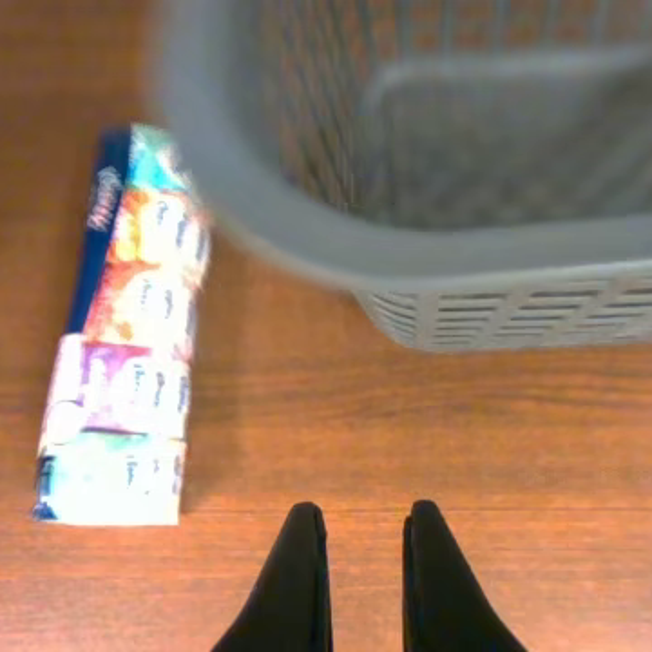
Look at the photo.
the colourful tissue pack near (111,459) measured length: 26.2 cm.
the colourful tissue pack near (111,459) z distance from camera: 34.0 cm.
